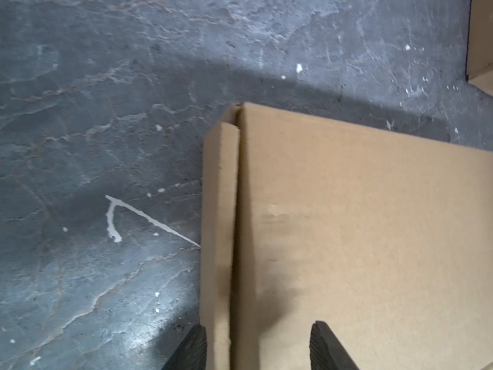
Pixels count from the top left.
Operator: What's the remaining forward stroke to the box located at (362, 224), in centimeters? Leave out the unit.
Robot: 5.4
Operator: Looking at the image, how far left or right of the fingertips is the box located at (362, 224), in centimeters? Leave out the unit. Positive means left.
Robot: -6.1
